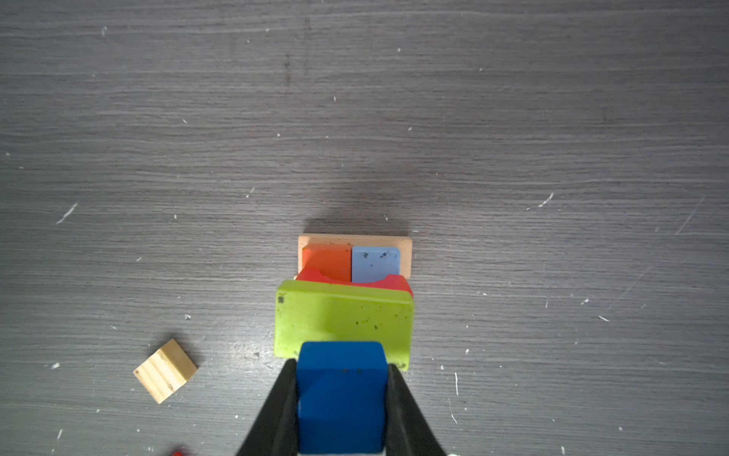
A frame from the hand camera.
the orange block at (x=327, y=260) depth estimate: 0.153 metres
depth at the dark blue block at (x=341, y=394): 0.080 metres
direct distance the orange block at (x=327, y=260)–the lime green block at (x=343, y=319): 0.048 metres
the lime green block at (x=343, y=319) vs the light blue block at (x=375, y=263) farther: The light blue block
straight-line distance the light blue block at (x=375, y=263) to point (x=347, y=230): 0.037 metres
